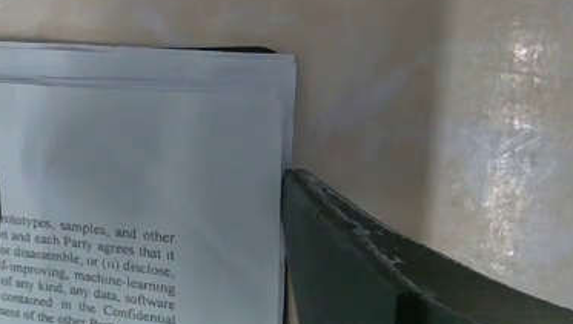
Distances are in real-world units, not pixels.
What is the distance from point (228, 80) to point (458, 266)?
6.9cm

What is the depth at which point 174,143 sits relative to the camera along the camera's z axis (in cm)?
15.5

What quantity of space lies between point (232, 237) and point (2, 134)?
62 millimetres

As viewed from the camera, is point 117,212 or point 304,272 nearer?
point 304,272

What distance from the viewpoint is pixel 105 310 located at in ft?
0.554

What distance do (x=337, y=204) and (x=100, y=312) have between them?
7.8 centimetres

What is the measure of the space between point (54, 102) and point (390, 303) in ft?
0.324

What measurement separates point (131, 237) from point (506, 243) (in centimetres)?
8.4

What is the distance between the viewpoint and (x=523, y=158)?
15.0 centimetres

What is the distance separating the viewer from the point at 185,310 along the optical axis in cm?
16.6

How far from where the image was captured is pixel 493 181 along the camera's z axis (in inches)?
5.97

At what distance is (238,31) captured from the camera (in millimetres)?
147

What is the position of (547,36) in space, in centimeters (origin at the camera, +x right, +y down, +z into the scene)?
(5.1, -2.6, 14.2)

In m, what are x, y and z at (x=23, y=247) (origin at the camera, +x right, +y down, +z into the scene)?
(-0.068, 0.023, 0.166)

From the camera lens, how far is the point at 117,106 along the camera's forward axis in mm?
153

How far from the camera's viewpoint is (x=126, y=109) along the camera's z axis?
0.153m

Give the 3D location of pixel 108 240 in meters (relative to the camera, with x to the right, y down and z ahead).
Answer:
(-0.044, 0.020, 0.163)

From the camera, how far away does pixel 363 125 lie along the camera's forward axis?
0.151 metres

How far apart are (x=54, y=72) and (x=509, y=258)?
0.361 feet

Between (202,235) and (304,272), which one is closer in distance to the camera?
(304,272)
